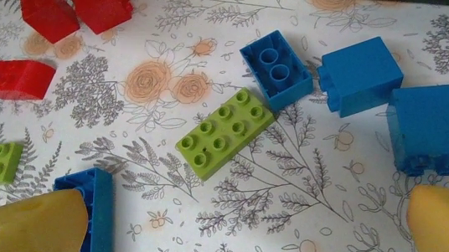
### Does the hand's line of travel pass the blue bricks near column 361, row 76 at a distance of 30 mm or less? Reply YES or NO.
NO

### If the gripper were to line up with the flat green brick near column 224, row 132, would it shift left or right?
It's left for the flat green brick near column 224, row 132.

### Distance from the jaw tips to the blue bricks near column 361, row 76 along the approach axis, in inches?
4.2 in along the approach axis.

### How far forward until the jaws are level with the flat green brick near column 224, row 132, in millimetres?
115 mm from the fingertips.

